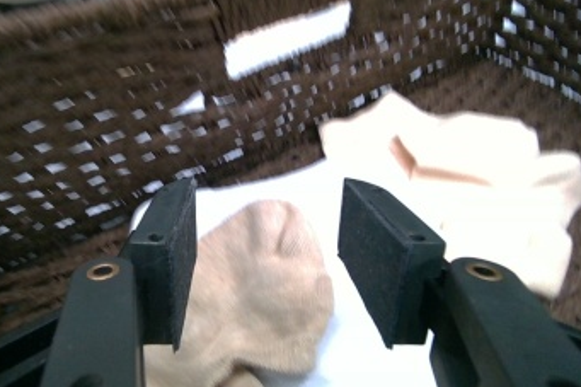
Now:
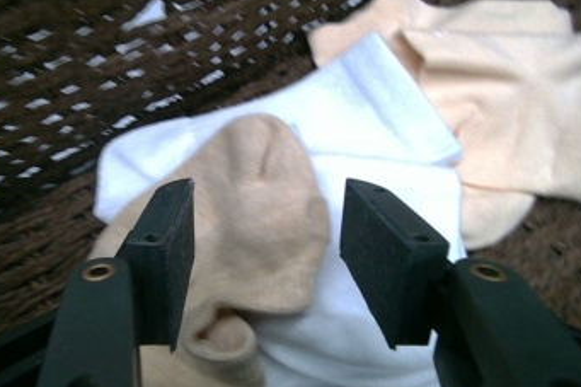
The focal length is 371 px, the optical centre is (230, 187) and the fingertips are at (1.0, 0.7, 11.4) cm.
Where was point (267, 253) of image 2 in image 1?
[279, 319]
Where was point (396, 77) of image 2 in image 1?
[392, 171]
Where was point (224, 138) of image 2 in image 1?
[246, 215]
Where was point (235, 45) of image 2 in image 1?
[257, 129]
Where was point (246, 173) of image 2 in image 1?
[264, 247]
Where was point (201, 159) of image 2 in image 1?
[225, 230]
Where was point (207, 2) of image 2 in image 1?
[239, 99]
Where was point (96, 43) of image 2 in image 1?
[146, 124]
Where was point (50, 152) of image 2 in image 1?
[85, 205]
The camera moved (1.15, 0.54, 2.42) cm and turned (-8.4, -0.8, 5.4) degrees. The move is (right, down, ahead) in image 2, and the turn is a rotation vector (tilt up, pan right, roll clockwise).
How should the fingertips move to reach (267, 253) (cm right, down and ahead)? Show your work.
In image 1: (279, 319)
Lens distortion: small
Without the rotation = (279, 319) rotated by (8.4, 0.8, -5.4) degrees = (292, 255)
Shift in x = 292 - 267 = 25 px
Pixels from centre = 292 - 230 = 62 px
Depth = (focal length · move right - pixels from centre · move ahead) / shift = (371 · 1.15 - 62 · 2.42) / 25 = (426.65 - 150.04) / 25 = 276.61 / 25 = 11.1 cm
Right of the camera = (x - centre x) · depth / focal length = (267 - 230) · 11.1 / 371 = 1.1 cm
Down from the camera = (y - centre y) · depth / focal length = (253 - 187) · 11.1 / 371 = 2.0 cm
From the fingertips = (right, down, depth) - fingertips = (1.1, 2.0, 11.1) - (1.0, 0.7, 11.4) = (0.1, 1.3, -0.3) cm
Between the fingers? maybe
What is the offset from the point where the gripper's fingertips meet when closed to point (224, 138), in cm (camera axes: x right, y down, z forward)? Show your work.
In image 1: (246, 215)
Lens distortion: small
Without the rotation = (246, 215) rotated by (8.4, 0.8, -5.4) degrees = (251, 159)
Shift in x = 251 - 224 = 27 px
Pixels from centre = 251 - 230 = 21 px
Depth = (focal length · move right - pixels from centre · move ahead) / shift = (371 · 1.15 - 21 · 2.42) / 27 = (426.65 - 50.82) / 27 = 375.83 / 27 = 13.9 cm
Right of the camera = (x - centre x) · depth / focal length = (224 - 230) · 13.9 / 371 = -0.2 cm
Down from the camera = (y - centre y) · depth / focal length = (138 - 187) · 13.9 / 371 = -1.8 cm
From the fingertips = (right, down, depth) - fingertips = (-0.2, -1.8, 13.9) - (1.0, 0.7, 11.4) = (-1.2, -2.5, 2.5) cm
Between the fingers? no
